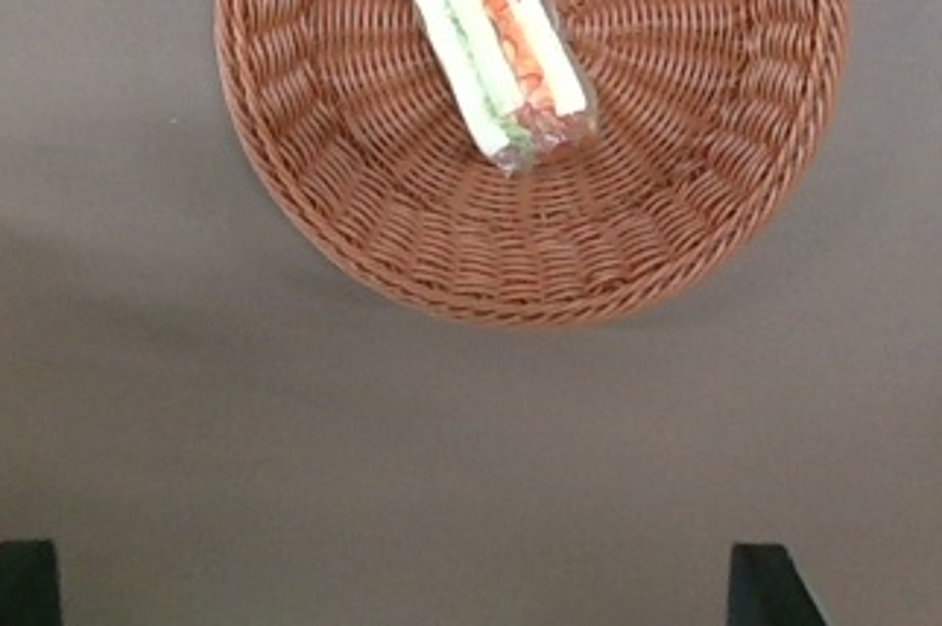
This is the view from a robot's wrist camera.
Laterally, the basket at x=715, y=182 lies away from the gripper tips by 5 inches to the right.
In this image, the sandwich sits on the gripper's right.
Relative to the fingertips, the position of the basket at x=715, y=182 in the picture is higher.
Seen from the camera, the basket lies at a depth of 22 inches.
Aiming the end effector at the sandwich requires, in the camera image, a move up.
